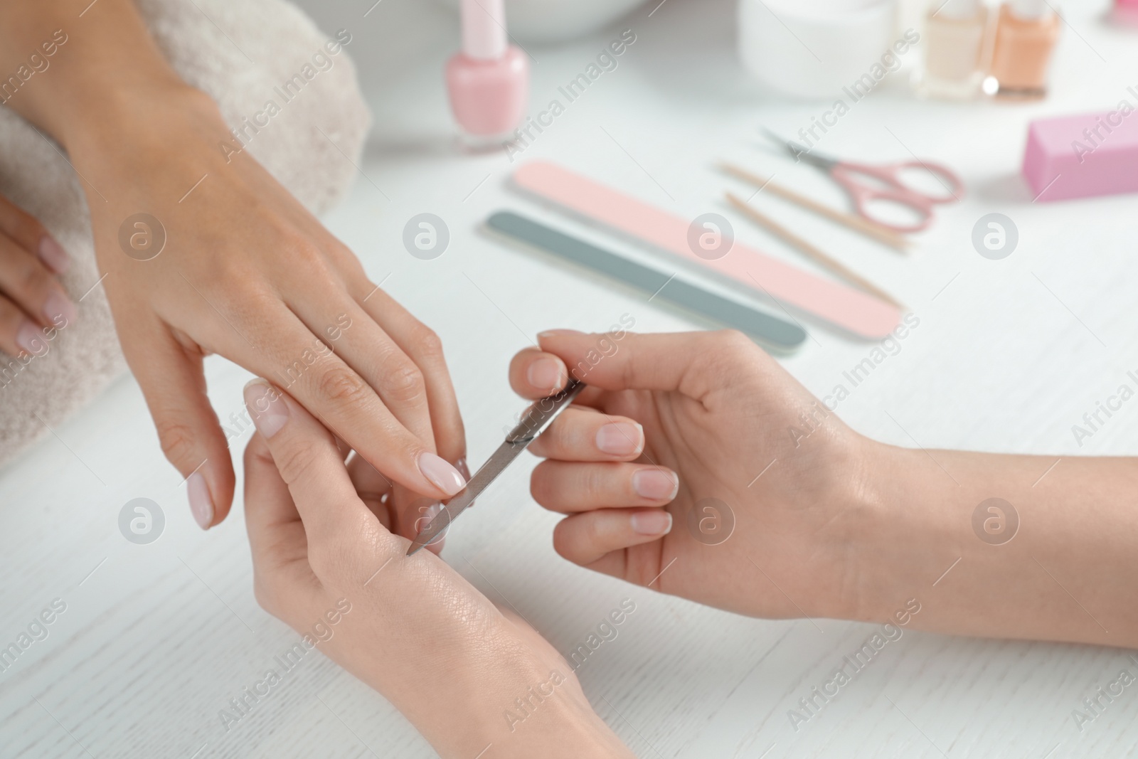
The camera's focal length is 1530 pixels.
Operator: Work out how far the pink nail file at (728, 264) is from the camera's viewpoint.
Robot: 59.3 cm
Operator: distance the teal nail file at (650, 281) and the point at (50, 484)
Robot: 23.0 cm
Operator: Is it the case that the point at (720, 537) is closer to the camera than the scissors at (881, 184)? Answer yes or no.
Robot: Yes
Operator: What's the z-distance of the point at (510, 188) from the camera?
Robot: 63.5 cm
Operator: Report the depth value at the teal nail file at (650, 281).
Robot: 58.5 cm
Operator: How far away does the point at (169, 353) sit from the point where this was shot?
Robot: 48.9 cm
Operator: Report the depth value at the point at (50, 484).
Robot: 52.7 cm
